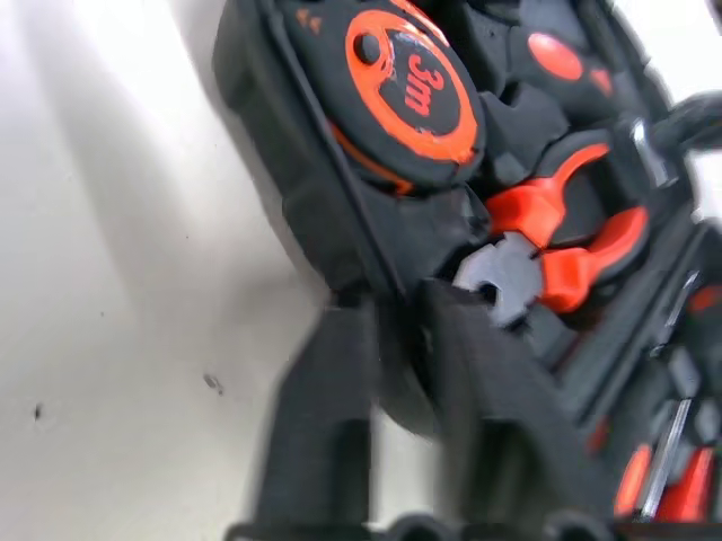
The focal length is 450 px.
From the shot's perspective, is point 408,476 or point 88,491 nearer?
point 88,491

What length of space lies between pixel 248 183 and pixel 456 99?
2.49 inches

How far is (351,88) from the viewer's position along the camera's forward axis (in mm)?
106

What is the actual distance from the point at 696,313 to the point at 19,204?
0.211 meters

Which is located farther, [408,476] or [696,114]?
[696,114]

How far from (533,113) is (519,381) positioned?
113 millimetres

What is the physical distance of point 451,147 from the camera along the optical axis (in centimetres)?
12.1

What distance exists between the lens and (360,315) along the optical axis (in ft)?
0.279

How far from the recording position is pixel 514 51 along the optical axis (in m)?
0.154

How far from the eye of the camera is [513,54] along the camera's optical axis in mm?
153

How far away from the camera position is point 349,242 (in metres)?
0.103

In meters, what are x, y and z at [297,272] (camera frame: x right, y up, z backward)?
(-0.018, 0.000, -0.125)

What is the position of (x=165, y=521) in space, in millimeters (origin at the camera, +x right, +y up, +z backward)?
(-41, -52, -92)

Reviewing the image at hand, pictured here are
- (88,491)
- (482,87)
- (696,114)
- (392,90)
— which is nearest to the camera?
(88,491)

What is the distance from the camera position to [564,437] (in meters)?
0.066

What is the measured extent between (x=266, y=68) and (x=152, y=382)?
0.074 meters

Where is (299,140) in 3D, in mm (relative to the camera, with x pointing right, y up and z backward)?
(-14, 30, -101)

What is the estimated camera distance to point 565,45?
0.564ft

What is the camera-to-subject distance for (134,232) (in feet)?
0.337

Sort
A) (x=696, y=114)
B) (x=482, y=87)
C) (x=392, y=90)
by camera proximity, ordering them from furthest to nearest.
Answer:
(x=696, y=114), (x=482, y=87), (x=392, y=90)

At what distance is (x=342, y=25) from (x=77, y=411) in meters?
0.105

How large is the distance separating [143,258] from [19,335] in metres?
0.028
